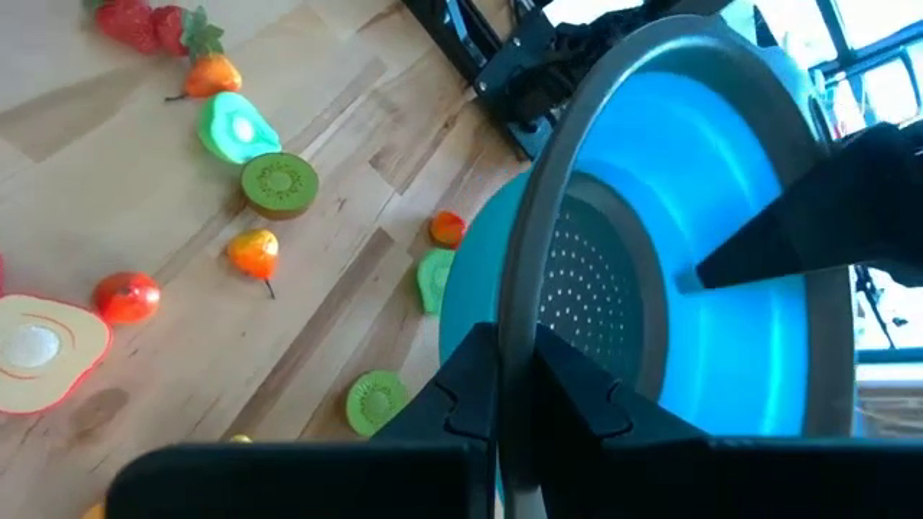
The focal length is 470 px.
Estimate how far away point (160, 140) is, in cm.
30.9
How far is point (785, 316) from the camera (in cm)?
20.6
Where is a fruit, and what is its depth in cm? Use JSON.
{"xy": [280, 180], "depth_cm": 32.6}
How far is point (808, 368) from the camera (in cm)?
19.9
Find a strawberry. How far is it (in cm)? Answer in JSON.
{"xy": [170, 23], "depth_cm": 30.4}
